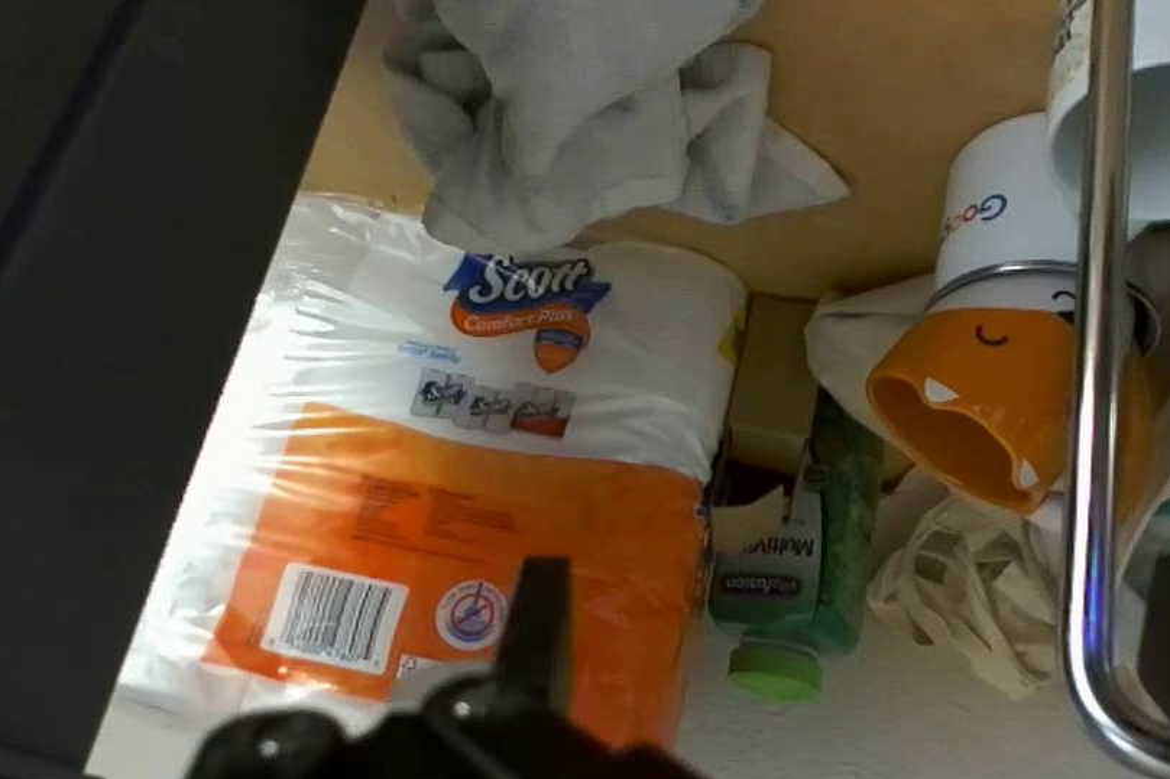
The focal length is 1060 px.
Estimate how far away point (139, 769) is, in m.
0.861
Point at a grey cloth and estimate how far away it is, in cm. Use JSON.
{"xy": [579, 113], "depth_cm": 42.5}
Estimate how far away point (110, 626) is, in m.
0.306
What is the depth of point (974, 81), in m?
0.464
